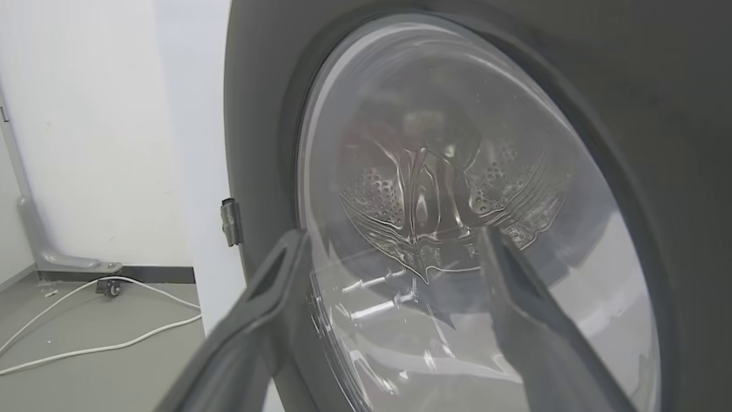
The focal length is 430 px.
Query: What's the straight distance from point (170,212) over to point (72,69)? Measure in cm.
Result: I get 38.2 cm.
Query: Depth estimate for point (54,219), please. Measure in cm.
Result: The depth is 116.0 cm.
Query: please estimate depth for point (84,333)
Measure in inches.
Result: Point (84,333) sits about 40.0 in away.
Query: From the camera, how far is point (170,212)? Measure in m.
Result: Approximately 1.130 m.
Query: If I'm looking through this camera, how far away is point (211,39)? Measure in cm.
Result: About 40.3 cm from the camera.
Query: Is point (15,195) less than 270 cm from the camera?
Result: Yes
